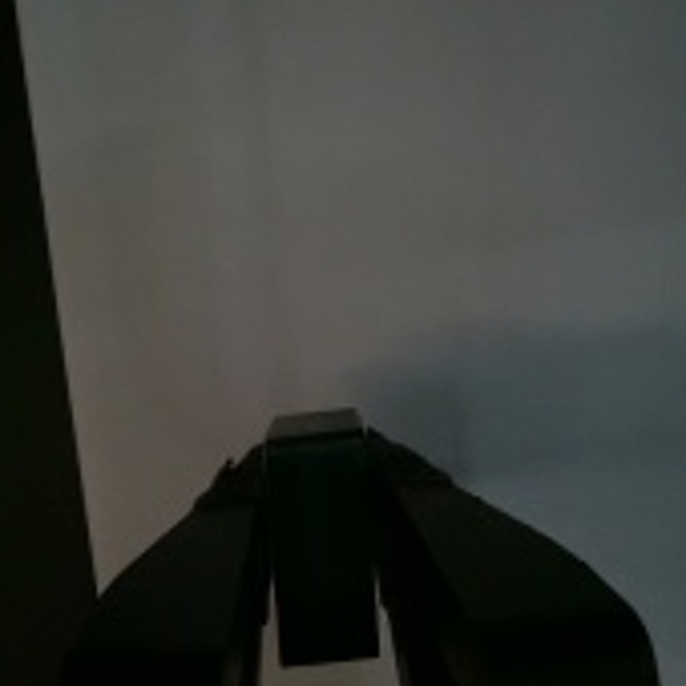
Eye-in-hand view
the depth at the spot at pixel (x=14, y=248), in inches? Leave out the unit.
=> 8.6
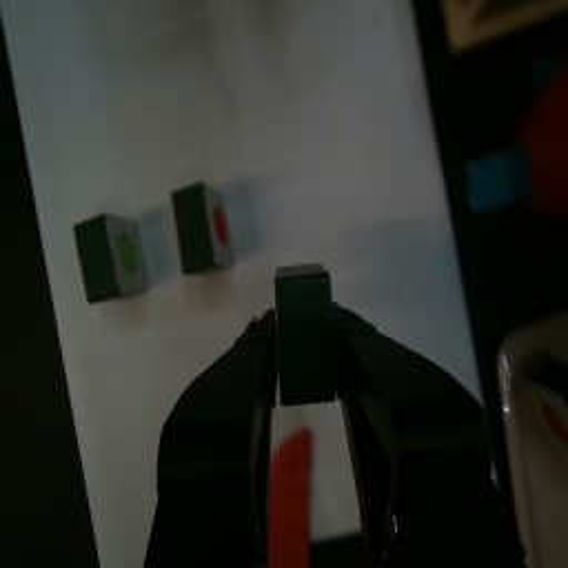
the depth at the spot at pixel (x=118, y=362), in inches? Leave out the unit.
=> 10.6
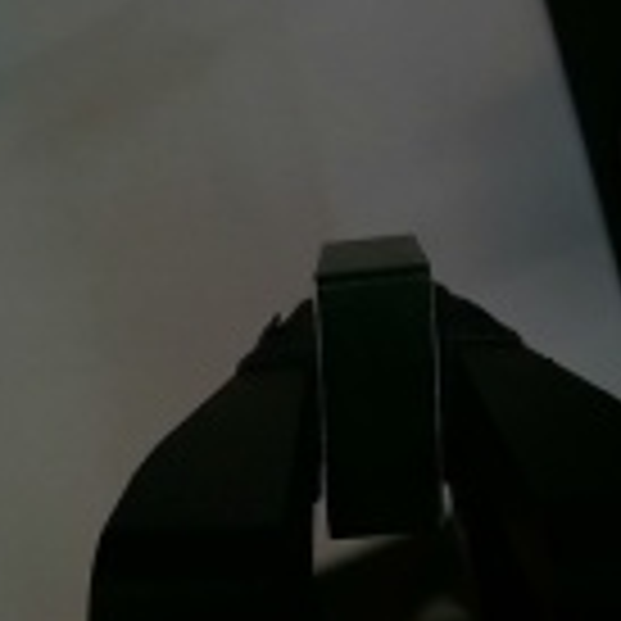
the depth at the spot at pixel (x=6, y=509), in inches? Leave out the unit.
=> 10.8
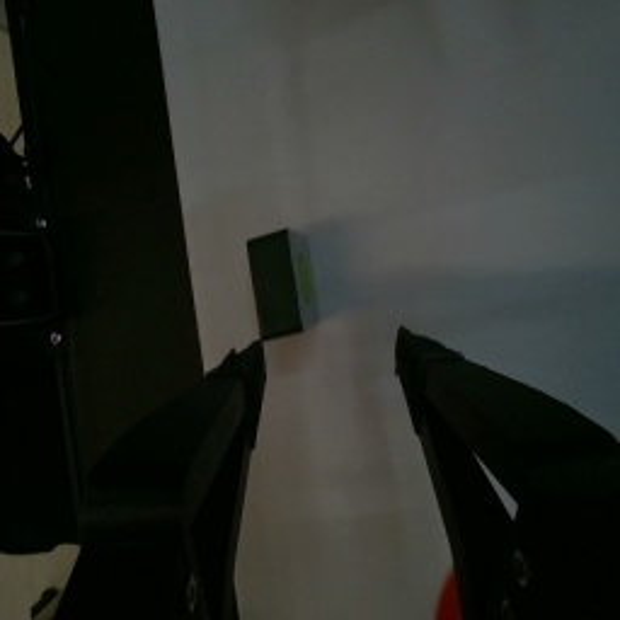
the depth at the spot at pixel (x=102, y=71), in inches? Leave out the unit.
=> 9.2
